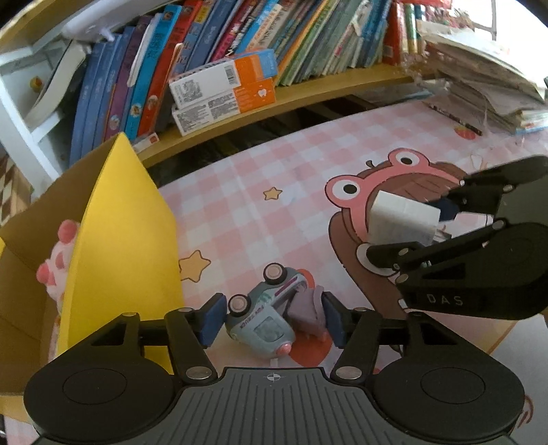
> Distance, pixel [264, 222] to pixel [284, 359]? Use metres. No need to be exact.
about 0.13 m
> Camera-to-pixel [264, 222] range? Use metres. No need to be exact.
about 0.24 m
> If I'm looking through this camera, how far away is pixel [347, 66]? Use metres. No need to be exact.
about 0.40 m
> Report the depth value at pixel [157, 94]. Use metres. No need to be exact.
about 0.31 m
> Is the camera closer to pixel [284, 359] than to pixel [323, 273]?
yes
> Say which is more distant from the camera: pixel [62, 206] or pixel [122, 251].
pixel [62, 206]
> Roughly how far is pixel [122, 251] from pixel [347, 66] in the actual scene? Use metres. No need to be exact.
about 0.48 m
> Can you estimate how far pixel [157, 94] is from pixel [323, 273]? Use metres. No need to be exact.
about 0.34 m
